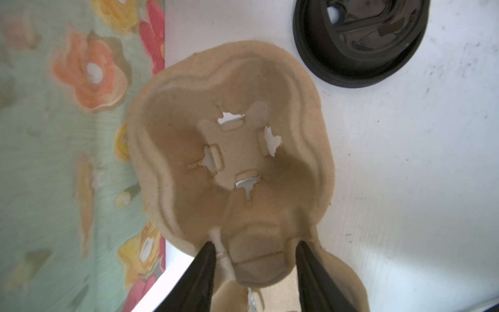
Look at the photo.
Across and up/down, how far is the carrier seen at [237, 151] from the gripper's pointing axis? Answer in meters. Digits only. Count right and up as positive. -0.012, 0.026
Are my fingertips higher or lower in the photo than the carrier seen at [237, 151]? lower
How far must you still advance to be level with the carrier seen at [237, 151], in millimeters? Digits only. 60
